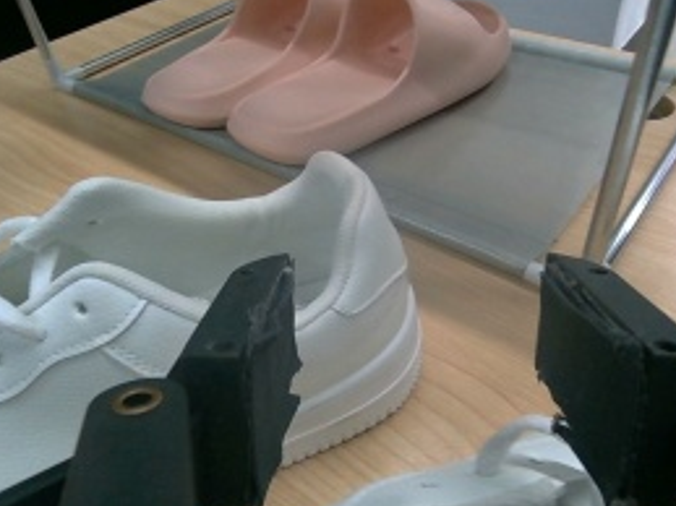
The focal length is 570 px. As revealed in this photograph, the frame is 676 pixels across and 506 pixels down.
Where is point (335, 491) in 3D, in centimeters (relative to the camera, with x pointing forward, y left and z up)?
(21.7, 0.1, -9.2)

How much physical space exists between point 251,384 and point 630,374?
0.162ft

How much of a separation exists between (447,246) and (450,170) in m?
0.07

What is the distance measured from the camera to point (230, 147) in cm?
40.2

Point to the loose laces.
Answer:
[497,447]

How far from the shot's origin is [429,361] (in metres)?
0.26

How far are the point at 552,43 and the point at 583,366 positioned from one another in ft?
1.51

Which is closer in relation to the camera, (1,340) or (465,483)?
(465,483)

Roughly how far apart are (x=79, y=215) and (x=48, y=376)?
58 millimetres

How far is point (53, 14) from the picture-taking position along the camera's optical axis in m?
1.13

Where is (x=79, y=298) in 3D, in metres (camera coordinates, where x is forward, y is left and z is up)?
(0.171, 0.076, -0.014)

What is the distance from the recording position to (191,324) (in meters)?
0.18

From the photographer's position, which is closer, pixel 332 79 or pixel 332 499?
pixel 332 499

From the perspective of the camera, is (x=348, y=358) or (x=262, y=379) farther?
(x=348, y=358)

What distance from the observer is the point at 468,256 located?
305 mm

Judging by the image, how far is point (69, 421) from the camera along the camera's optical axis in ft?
0.58

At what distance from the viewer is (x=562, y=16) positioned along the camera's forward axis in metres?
1.63

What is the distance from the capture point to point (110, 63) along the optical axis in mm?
546
